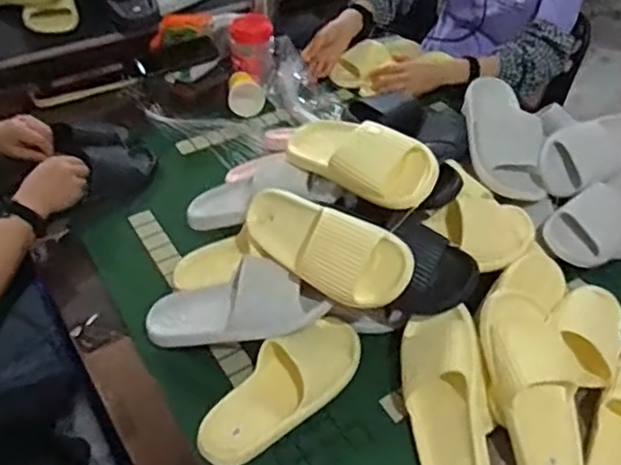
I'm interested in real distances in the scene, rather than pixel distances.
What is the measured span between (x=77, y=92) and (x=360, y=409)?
2.753 ft

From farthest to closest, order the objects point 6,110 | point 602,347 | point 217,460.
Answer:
point 6,110 > point 602,347 > point 217,460

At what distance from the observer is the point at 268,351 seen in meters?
0.817

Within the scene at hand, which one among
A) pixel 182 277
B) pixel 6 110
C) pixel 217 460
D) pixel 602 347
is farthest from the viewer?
pixel 6 110

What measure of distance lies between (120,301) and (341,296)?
1.096ft

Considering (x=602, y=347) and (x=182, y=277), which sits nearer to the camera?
(x=602, y=347)

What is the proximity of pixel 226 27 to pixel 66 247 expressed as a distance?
0.554 m

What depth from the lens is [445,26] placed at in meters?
1.486

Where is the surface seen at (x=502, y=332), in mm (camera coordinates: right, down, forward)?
(234, 122, 760)

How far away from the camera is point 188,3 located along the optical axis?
1.333 m

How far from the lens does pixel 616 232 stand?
936mm

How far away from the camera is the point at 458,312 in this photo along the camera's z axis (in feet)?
2.583

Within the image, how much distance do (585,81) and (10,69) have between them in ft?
6.349

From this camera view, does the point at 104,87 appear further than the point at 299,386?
Yes

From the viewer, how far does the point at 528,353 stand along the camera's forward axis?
771 millimetres

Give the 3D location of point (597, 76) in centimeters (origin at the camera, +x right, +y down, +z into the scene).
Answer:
(107.8, -58.6, 232.8)

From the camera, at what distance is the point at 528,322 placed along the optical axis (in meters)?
0.764

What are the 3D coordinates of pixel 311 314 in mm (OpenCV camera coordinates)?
(1, 104, 802)

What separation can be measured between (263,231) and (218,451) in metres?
0.281

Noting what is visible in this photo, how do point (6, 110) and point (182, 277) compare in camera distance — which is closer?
point (182, 277)

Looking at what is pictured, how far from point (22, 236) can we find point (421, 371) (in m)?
0.560

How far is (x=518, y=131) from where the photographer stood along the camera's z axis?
1.000 m

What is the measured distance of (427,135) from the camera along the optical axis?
3.498 ft
